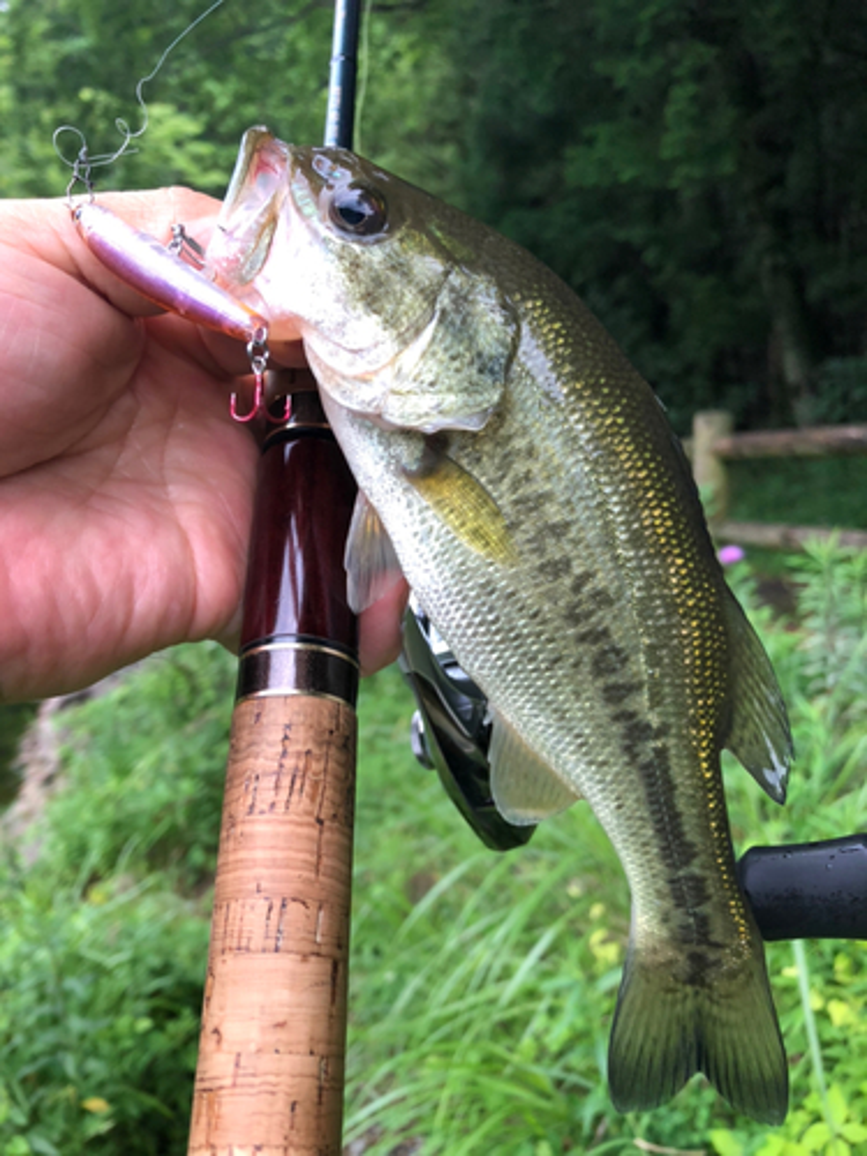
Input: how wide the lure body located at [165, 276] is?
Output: 0.4 inches
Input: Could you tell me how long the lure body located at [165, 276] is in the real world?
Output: 2.0 inches
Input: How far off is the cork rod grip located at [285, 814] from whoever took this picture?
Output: 9.3 inches
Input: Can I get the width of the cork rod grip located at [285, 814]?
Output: 1.1 inches
